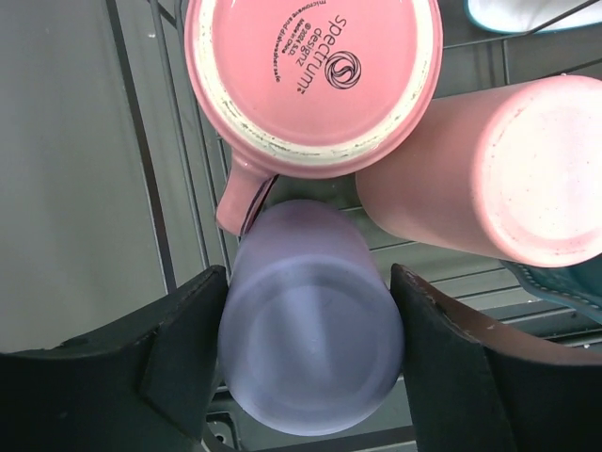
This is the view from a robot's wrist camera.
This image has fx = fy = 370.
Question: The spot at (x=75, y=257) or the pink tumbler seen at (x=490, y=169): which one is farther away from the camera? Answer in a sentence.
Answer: That's the spot at (x=75, y=257).

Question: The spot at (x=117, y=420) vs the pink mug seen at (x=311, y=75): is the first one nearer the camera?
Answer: Yes.

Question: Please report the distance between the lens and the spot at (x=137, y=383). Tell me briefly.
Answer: 73 mm or so.

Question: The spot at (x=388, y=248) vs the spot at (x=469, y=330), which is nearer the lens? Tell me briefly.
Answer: Going with the spot at (x=469, y=330).

